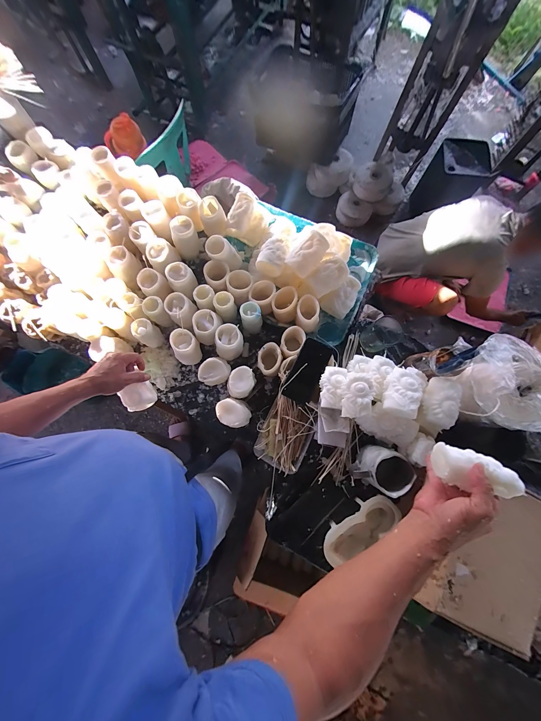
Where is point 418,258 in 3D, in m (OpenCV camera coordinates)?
(0.641, -0.440, 1.114)

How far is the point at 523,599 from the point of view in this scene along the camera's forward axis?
1.458 feet

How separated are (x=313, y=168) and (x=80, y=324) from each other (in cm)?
150.6

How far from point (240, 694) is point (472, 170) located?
1906 millimetres

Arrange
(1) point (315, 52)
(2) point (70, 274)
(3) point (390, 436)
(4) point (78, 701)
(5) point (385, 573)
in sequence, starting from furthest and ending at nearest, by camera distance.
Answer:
(1) point (315, 52) → (2) point (70, 274) → (3) point (390, 436) → (5) point (385, 573) → (4) point (78, 701)

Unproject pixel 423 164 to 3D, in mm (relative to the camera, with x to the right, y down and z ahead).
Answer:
(934, -1198, 1570)

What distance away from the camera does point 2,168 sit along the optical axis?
718mm

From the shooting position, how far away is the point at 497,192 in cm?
162.6

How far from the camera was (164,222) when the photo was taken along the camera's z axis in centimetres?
69.6

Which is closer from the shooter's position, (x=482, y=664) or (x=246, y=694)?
(x=246, y=694)

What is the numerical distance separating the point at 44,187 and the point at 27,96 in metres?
0.295

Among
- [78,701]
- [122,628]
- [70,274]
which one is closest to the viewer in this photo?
[78,701]

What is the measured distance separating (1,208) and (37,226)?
0.115 meters

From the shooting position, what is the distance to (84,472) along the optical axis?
0.269 metres

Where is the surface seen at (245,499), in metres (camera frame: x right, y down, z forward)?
(-0.120, 0.682, 1.260)

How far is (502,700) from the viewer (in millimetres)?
1044

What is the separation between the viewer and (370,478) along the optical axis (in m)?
0.533

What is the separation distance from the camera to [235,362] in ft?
2.364

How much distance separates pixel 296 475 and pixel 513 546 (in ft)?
1.314

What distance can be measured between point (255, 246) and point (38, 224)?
59.4 cm

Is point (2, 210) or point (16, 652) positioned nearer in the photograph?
point (16, 652)

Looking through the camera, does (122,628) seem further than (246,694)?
No

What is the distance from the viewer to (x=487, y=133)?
1811 millimetres
